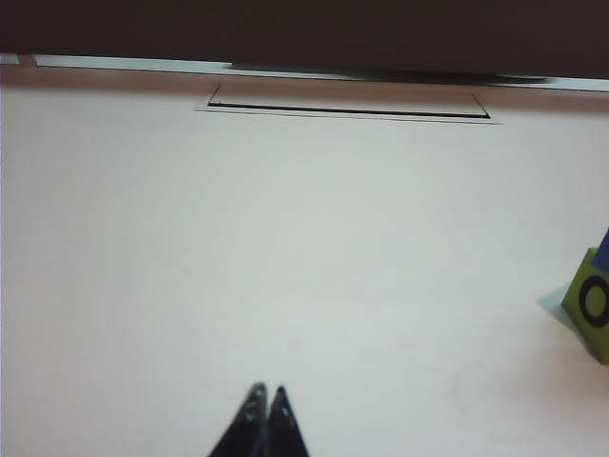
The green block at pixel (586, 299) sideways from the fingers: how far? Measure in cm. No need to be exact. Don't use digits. right: eighteen centimetres
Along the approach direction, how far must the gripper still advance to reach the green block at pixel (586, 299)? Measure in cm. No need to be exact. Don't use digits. fifteen centimetres
